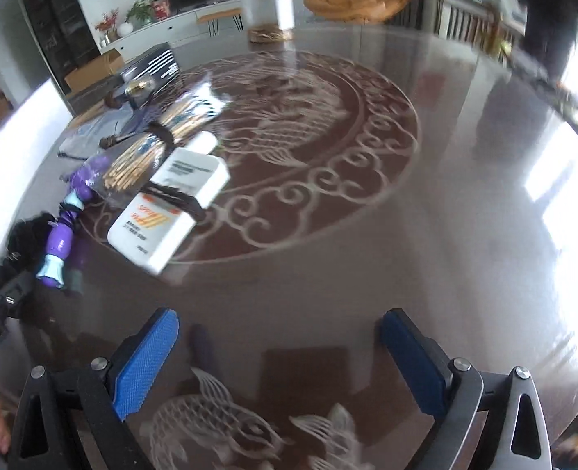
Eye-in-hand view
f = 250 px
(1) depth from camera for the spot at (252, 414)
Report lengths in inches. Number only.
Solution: 3.7
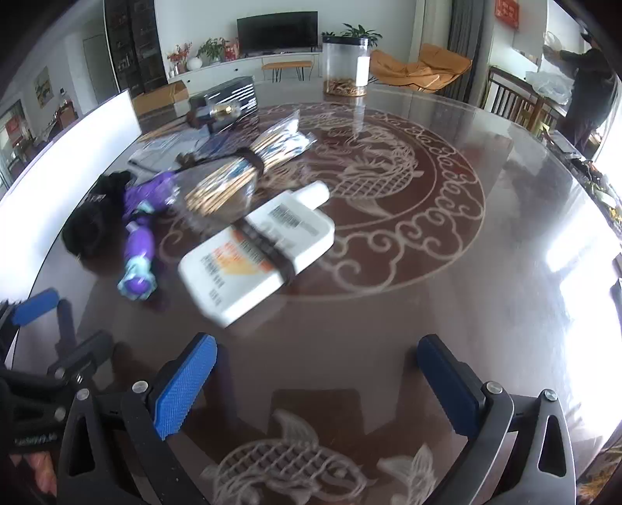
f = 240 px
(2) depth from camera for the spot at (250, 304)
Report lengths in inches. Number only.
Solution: 4.4
